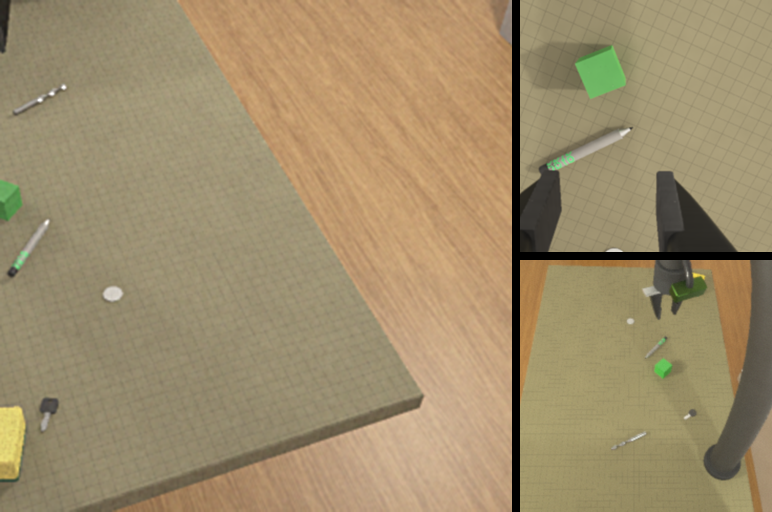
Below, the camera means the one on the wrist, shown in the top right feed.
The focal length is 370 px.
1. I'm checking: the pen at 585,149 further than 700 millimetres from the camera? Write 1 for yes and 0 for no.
0
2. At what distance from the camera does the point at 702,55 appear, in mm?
about 365 millimetres
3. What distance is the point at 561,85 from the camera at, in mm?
about 365 millimetres
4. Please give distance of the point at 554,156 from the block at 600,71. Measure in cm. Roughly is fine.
about 11 centimetres
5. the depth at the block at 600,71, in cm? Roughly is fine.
about 33 centimetres
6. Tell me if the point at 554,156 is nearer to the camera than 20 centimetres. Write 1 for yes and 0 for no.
0
